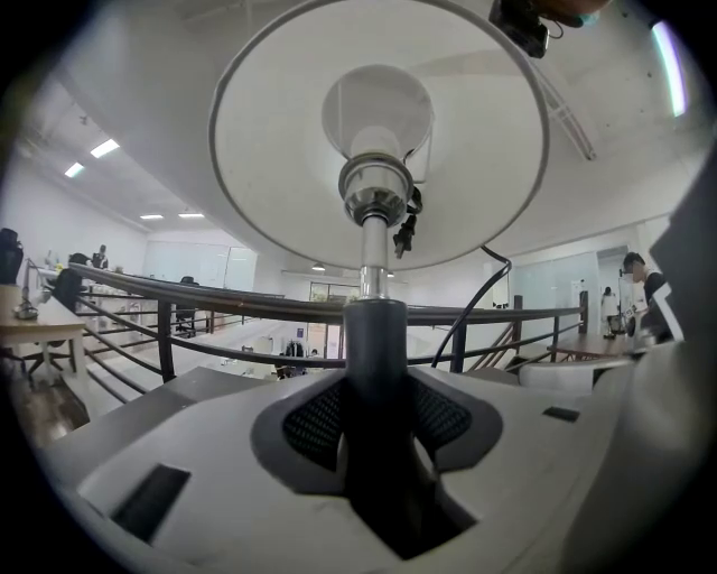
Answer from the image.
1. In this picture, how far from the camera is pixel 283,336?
5080 mm
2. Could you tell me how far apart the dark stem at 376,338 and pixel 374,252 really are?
52 mm
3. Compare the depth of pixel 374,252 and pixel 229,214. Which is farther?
pixel 229,214
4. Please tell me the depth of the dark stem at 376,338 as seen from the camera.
93 mm
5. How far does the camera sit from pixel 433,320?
680 mm
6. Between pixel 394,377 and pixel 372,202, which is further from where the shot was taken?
pixel 372,202
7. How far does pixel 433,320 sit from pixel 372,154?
687 mm
